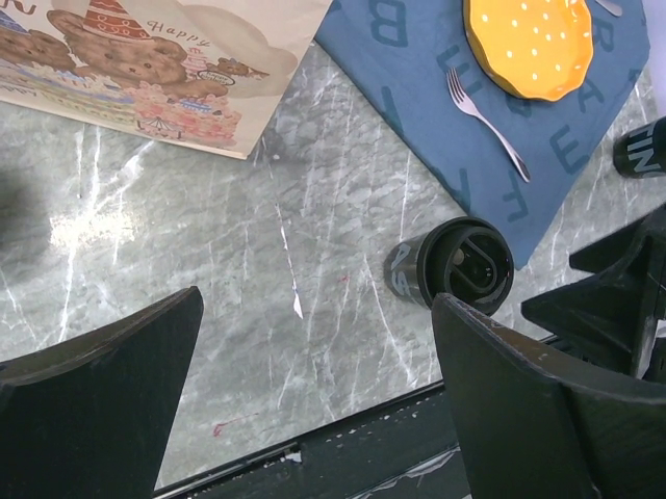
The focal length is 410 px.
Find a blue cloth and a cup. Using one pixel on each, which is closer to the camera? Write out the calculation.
Blue cloth: at (396, 47), depth ≈ 42.6 cm
Cup: at (463, 259), depth ≈ 33.0 cm
Compare the depths: 33.0 < 42.6
Closer: cup
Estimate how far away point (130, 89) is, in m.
0.244
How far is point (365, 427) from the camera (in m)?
0.395
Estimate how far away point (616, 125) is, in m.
0.561
